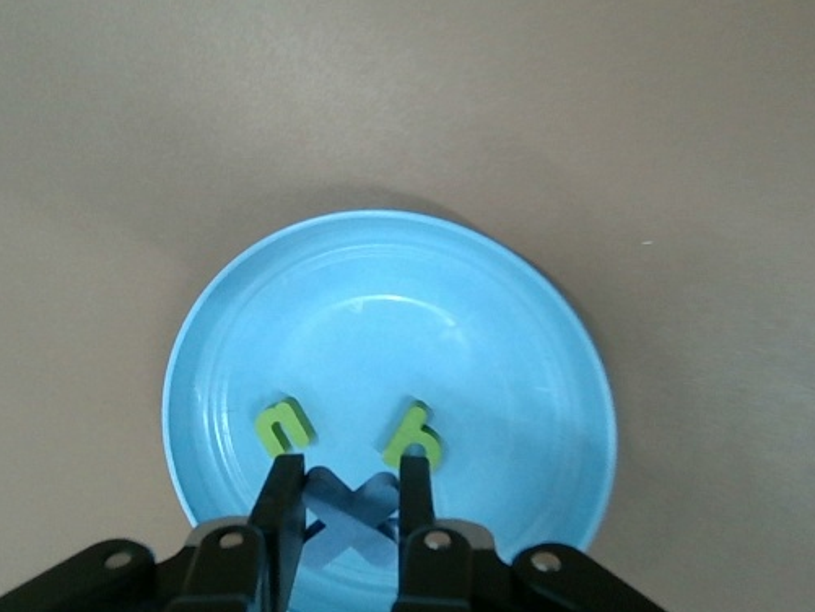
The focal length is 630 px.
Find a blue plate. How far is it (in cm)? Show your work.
Pixel: (360, 314)
Endpoints: (173, 353), (611, 403)
Apparent span = sqrt((611 - 173)**2 + (403 - 353)**2) = 441 px
True span ~ 19.1 cm
Distance from the camera = focal length * true span / apparent span = 630 * 19.1 / 441 = 27.3 cm
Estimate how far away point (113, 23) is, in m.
0.293
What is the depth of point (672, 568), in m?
0.292
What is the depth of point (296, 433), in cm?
29.6
